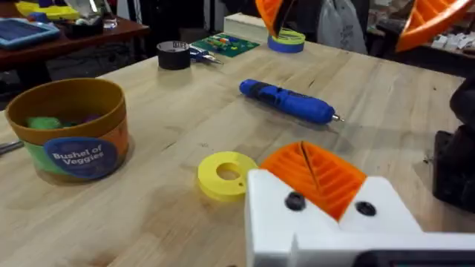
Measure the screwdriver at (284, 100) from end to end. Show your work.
True size ≈ 22.1 cm
Endpoints: (239, 87), (339, 118)
Size in the image = √((339 − 239)² + (118 − 87)²) = 105 px
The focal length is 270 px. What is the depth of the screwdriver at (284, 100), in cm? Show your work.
Depth = focal length × true size ÷ size in the image = 270 × 22.1 ÷ 105 = 56.8 cm
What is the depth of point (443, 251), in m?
0.077
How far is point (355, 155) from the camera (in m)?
0.453
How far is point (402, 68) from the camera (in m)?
0.806
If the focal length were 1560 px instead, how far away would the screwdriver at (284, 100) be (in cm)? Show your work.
Depth = focal length × true size ÷ size in the image = 1560 × 22.1 ÷ 105 = 328.3 cm
